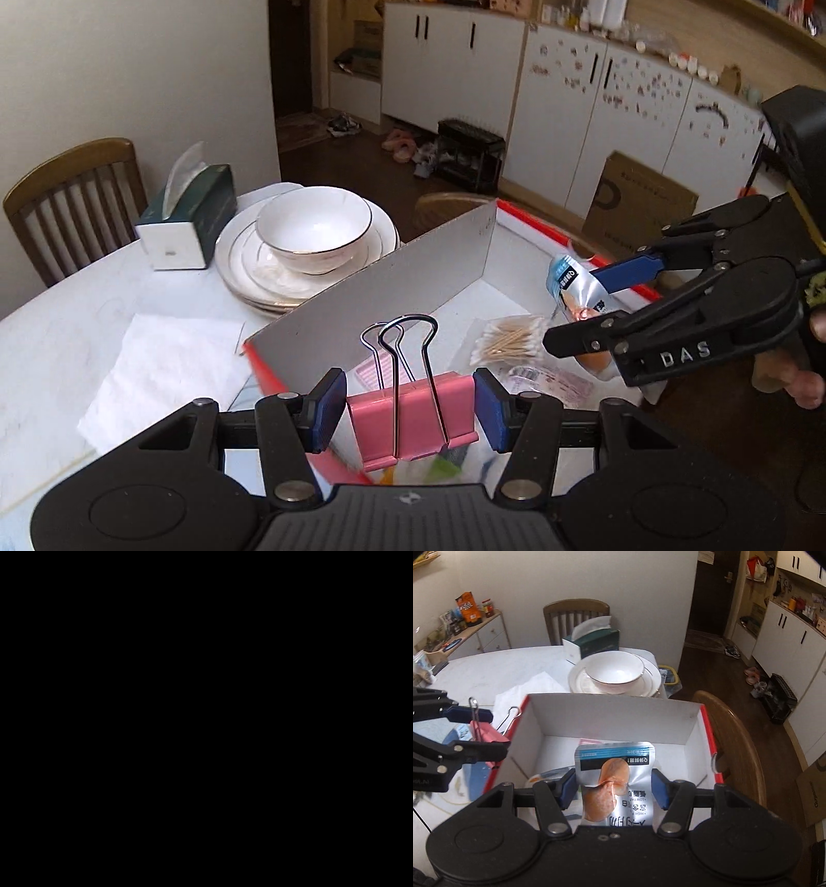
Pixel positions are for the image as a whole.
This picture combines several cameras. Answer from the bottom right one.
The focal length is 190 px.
1. Estimate the distance from the camera to the silver snack pouch at <617, 781>.
[a] 0.351 metres
[b] 0.220 metres
[c] 0.138 metres
[d] 0.561 metres
[c] 0.138 metres
2. I'd like the distance from the camera to the red box at <710, 729>.
[a] 0.385 metres
[b] 0.616 metres
[c] 0.240 metres
[c] 0.240 metres
3. Seen from the camera, which is farther off, point <634, 639> or point <721, 648>?
[a] point <634, 639>
[b] point <721, 648>
[b] point <721, 648>
